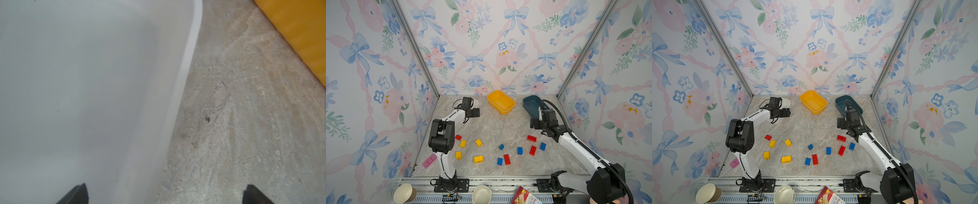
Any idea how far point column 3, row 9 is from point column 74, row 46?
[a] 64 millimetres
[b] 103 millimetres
[a] 64 millimetres
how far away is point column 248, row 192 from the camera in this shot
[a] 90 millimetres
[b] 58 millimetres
[a] 90 millimetres
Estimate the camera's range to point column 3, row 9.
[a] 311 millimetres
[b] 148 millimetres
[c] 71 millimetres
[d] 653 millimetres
[b] 148 millimetres
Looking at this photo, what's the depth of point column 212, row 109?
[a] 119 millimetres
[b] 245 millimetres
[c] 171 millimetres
[c] 171 millimetres
